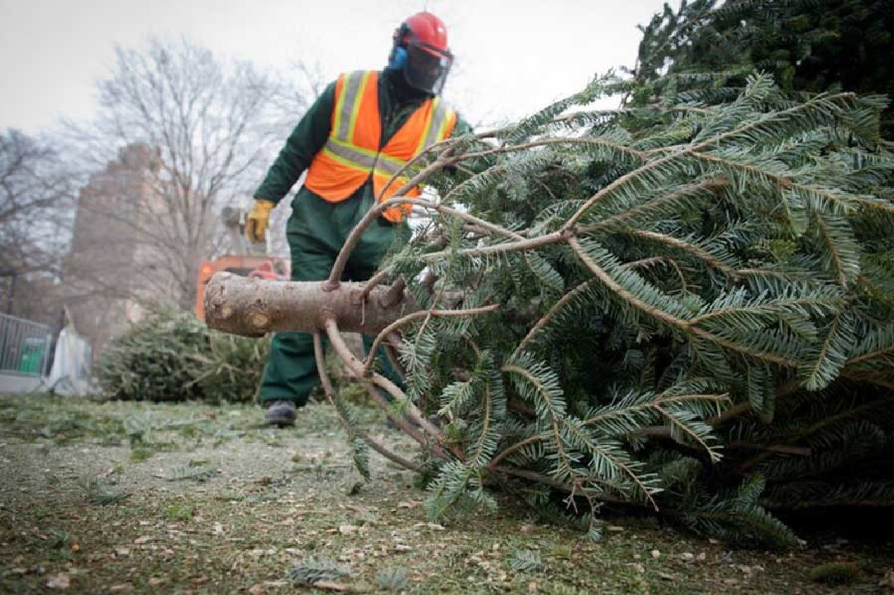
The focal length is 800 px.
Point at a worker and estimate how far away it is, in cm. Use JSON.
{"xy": [348, 183], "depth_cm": 347.4}
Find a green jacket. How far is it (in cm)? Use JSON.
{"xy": [319, 134], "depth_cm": 353.4}
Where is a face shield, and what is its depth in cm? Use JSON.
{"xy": [427, 67], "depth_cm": 345.5}
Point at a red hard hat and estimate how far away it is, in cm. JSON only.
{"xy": [422, 52], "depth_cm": 341.7}
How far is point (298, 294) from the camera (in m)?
2.43
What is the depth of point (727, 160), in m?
1.75
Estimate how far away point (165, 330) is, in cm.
528.7
